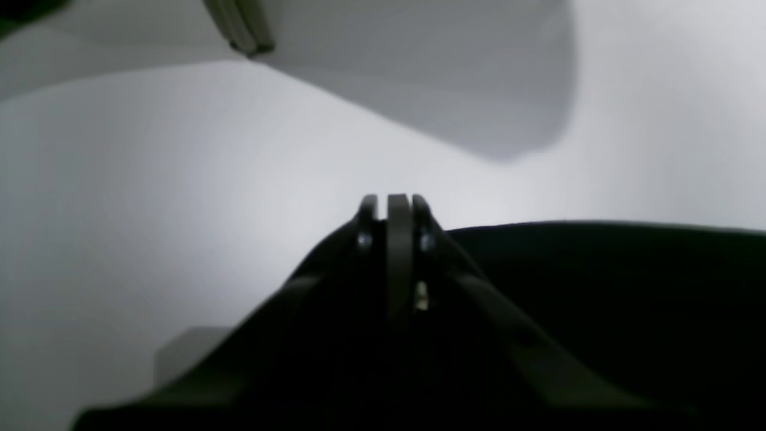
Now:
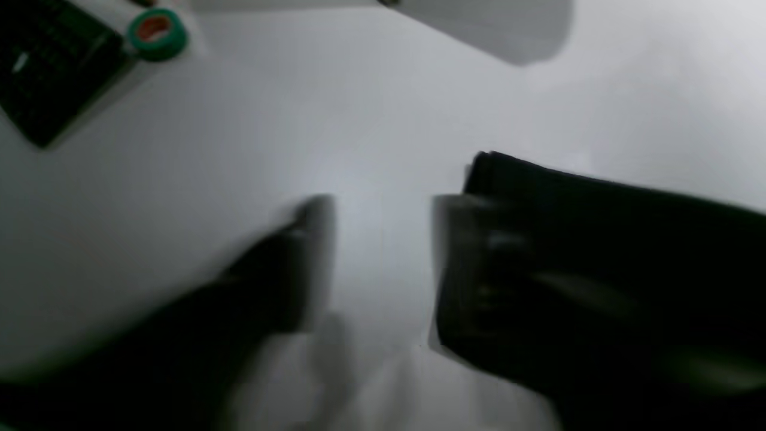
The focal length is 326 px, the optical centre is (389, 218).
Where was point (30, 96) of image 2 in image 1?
out of view
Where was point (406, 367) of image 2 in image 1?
out of view
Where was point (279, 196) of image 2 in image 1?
out of view
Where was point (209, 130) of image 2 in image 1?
out of view
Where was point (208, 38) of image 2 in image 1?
out of view
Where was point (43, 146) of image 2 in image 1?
out of view
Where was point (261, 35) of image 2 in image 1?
[29, 145]
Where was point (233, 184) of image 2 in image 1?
out of view
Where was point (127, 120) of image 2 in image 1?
out of view
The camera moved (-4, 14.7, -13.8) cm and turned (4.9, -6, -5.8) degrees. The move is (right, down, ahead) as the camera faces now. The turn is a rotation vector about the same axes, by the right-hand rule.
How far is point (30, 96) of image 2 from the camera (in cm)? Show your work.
Same point in image 1: out of view, so can't triangulate
Depth ≈ 29.8 cm
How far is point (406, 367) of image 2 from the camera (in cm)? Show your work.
Same point in image 1: out of view, so can't triangulate
Depth ≈ 23.0 cm
